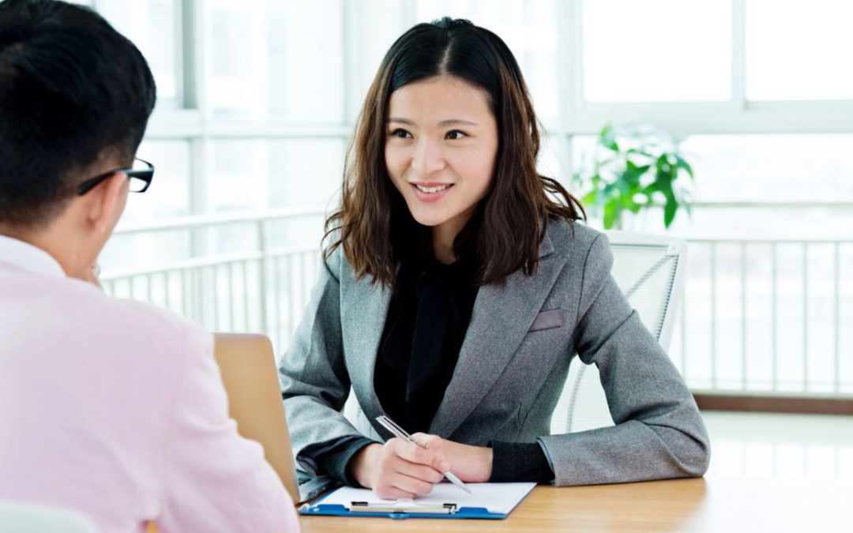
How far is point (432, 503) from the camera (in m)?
2.252
